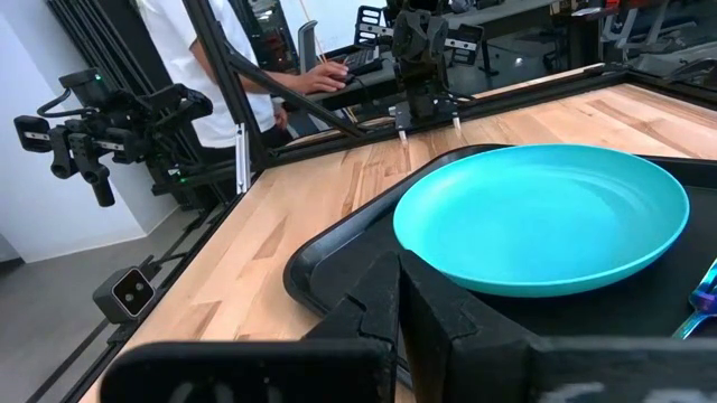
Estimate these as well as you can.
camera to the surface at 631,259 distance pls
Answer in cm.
28.5 cm

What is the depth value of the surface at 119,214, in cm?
274.9 cm

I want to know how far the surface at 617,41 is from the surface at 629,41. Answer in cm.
8.7 cm

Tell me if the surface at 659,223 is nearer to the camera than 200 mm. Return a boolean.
false

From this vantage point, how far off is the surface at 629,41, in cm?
284.5 cm

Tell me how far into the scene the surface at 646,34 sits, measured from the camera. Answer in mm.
2798 mm

